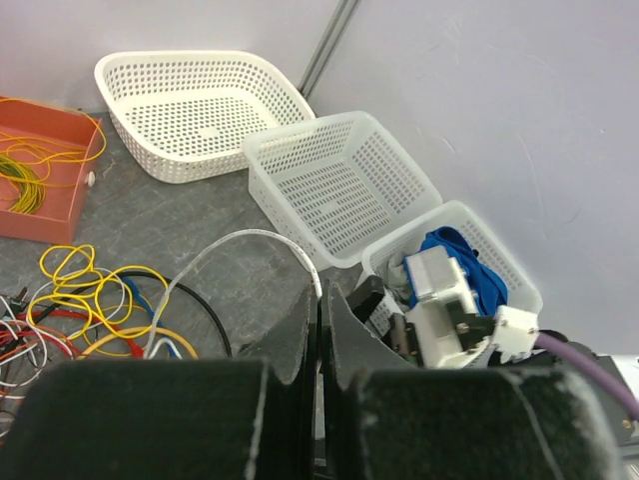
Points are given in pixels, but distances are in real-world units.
[INFO] dist the point at (378, 232) to the point at (392, 250): 5.2 in
[INFO] measured distance the point at (125, 76) to the point at (489, 185): 26.9 in
[INFO] which nearer the point at (489, 185) or the point at (579, 411): the point at (579, 411)
[INFO] camera range to the point at (125, 76): 25.3 in
[INFO] the point at (378, 232) camera distance: 31.0 in
